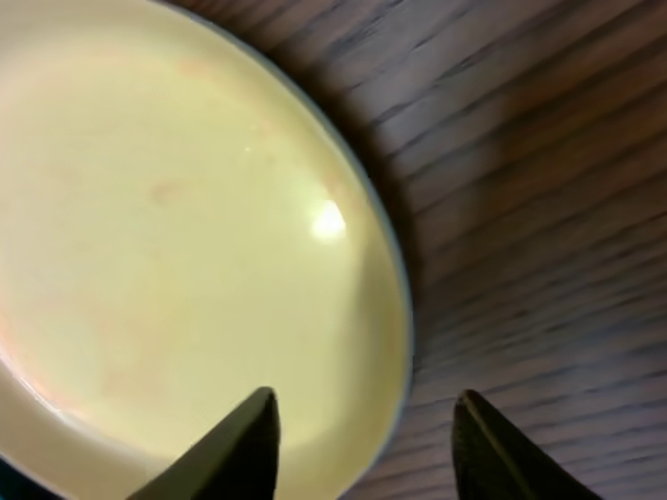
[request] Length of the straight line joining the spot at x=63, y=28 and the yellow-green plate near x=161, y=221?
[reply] About 59 mm
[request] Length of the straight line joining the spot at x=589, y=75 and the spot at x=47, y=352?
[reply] About 205 mm
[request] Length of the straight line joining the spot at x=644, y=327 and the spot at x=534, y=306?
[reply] About 31 mm
